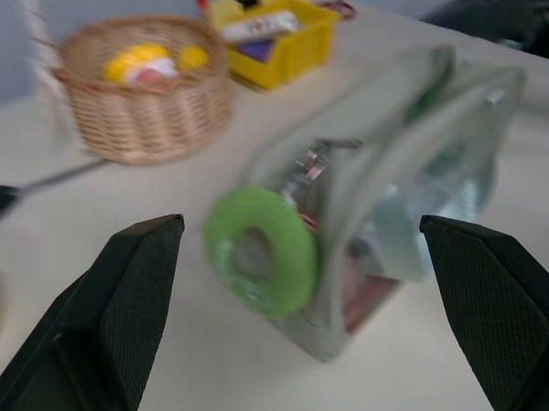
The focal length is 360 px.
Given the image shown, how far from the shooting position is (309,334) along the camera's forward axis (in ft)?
0.763

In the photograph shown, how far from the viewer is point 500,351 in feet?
0.228

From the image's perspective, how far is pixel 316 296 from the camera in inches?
7.62

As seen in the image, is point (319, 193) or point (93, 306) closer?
point (93, 306)

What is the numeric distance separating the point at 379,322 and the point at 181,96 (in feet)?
0.925

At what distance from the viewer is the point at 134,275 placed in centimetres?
7.0

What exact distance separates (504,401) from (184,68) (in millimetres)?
458

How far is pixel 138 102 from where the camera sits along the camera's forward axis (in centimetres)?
35.1

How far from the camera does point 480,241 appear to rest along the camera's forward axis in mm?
76

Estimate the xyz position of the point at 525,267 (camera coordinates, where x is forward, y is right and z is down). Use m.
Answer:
(0.069, 0.048, 0.012)

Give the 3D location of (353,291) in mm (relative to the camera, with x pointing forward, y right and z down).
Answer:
(236, 51, 56)

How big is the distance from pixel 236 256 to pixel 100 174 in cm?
27.4

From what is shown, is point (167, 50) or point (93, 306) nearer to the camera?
point (93, 306)

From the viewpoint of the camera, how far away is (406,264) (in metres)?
0.215

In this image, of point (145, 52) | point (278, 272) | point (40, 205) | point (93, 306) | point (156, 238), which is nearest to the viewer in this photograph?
point (93, 306)

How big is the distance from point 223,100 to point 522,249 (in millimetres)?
392

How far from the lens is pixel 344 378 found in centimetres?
25.4

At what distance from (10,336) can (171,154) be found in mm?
221

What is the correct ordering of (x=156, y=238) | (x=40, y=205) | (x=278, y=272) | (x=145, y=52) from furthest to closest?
1. (x=145, y=52)
2. (x=40, y=205)
3. (x=278, y=272)
4. (x=156, y=238)

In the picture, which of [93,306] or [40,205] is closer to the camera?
[93,306]

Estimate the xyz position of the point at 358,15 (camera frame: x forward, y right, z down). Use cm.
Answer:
(73.6, 17.1, -39.2)

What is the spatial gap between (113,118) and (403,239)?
300mm

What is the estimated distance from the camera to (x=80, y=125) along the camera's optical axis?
0.375 meters
